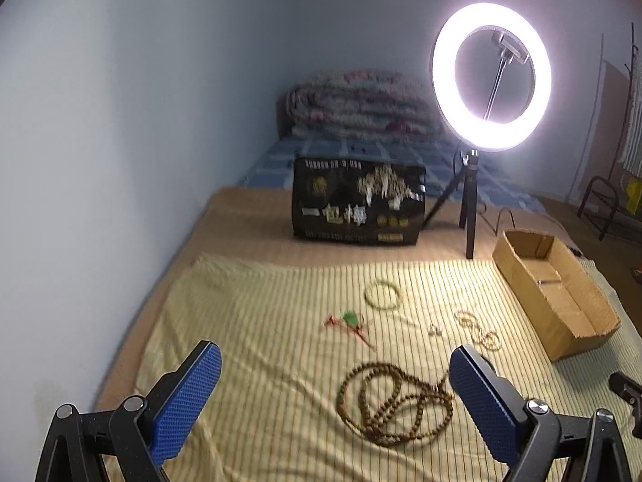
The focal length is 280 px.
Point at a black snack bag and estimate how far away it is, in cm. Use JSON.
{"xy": [353, 200], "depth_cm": 47.5}
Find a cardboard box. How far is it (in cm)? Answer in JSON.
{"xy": [571, 316], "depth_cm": 36.1}
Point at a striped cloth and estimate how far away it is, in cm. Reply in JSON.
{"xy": [269, 467], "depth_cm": 21.9}
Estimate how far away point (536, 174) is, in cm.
160.1
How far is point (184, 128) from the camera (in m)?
0.44
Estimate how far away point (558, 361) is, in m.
0.30
